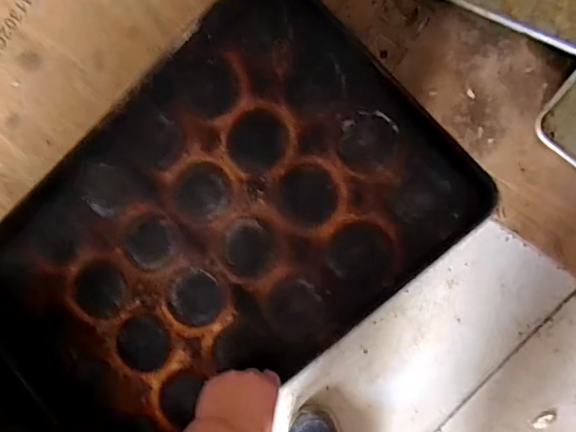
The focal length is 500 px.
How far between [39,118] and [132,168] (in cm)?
45.7

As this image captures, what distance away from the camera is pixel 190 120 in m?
0.629

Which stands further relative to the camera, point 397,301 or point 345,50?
point 397,301

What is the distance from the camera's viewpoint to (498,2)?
0.842m

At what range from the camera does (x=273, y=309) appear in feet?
1.983

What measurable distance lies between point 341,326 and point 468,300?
0.379 metres

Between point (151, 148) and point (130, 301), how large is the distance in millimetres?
201

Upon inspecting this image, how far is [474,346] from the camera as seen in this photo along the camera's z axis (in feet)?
2.908

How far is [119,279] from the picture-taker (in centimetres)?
63.4

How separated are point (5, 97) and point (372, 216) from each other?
31.13 inches

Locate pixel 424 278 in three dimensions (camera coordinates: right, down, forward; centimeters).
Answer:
(23.1, 11.2, 88.5)

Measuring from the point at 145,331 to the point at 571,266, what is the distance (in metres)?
0.699

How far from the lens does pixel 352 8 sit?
0.902 m

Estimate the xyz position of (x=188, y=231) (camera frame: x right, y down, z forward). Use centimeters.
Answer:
(-13.0, 2.2, 62.9)

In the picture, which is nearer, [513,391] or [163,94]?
[163,94]

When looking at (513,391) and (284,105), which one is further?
(513,391)

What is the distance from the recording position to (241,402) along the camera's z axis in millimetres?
501

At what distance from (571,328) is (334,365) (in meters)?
0.397

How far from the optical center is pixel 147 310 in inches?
24.83

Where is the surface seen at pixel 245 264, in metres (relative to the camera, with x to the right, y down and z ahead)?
(-0.056, 0.062, 0.616)

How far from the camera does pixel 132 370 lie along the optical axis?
62.8 centimetres
